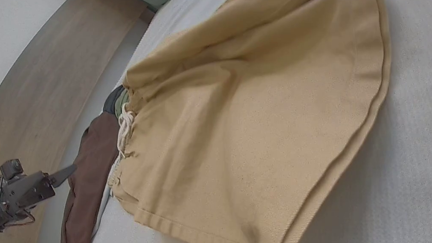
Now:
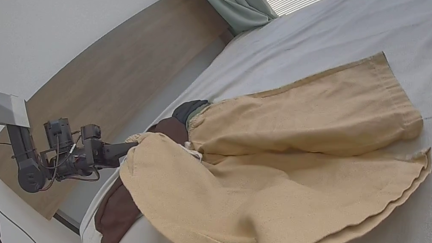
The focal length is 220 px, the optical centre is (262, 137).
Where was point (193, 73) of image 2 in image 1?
[123, 64]
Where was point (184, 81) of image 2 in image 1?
[115, 74]
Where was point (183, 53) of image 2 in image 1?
[106, 47]
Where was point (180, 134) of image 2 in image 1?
[113, 128]
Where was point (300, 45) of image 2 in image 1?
out of view
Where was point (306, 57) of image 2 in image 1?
out of view
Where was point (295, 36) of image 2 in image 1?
out of view
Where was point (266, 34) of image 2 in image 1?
out of view
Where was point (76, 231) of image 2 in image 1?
out of view
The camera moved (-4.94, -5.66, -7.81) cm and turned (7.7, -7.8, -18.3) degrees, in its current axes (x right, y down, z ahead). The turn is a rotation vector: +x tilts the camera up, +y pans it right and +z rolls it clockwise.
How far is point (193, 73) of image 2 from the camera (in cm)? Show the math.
Match in image 1: (123, 64)
Lens distortion: too large to triangulate
Depth ≈ 122.5 cm
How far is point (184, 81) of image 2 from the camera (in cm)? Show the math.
Match in image 1: (115, 74)
Lens distortion: too large to triangulate
Depth ≈ 118.3 cm
